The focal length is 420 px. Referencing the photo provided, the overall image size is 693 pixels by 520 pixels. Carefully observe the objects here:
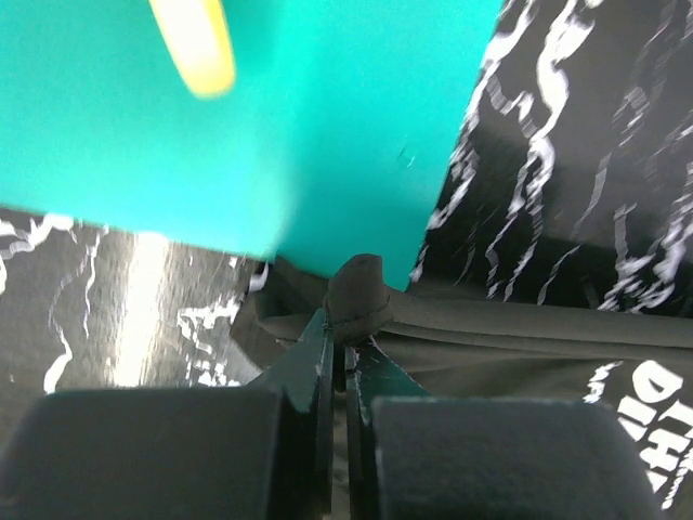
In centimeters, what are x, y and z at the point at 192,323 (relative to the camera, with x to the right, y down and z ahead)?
(-8.9, 3.4, 24.0)

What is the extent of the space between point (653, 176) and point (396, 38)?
201mm

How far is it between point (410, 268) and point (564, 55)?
0.497 feet

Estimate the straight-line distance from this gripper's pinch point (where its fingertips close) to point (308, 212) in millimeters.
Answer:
92

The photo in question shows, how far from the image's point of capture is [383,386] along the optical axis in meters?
0.084

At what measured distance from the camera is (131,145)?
0.662ft

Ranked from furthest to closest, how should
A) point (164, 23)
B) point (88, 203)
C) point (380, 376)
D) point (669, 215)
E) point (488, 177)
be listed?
point (669, 215) > point (488, 177) > point (88, 203) > point (164, 23) > point (380, 376)

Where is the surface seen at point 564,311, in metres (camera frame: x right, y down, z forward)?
(0.149, 0.033, 0.289)

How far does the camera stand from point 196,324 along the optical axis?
24.1cm

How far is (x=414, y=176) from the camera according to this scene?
0.735ft

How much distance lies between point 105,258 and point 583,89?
0.943 feet

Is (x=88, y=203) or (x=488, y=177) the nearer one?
(x=88, y=203)

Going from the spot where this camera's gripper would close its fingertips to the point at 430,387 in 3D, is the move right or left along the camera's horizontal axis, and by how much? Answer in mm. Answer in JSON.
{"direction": "right", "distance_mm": 18}

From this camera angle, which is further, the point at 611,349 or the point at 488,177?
the point at 611,349

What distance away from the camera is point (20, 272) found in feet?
0.696

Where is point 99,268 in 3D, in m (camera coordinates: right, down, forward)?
(-0.131, 0.002, 0.220)

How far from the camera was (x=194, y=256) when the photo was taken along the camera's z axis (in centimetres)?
22.9

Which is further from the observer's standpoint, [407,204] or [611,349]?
[611,349]

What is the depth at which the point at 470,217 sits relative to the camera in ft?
0.848

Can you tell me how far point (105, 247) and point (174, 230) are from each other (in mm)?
37

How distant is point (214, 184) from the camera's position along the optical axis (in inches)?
8.46

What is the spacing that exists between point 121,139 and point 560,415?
220 millimetres

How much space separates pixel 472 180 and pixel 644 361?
20.8 centimetres

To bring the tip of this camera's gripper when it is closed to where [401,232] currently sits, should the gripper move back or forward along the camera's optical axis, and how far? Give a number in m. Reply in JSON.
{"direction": "forward", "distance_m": 0.084}

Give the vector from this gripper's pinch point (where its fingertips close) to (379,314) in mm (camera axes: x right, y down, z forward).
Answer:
(11, -5, -26)

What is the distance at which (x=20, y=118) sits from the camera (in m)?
0.189

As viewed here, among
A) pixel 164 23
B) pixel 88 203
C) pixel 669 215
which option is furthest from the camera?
pixel 669 215
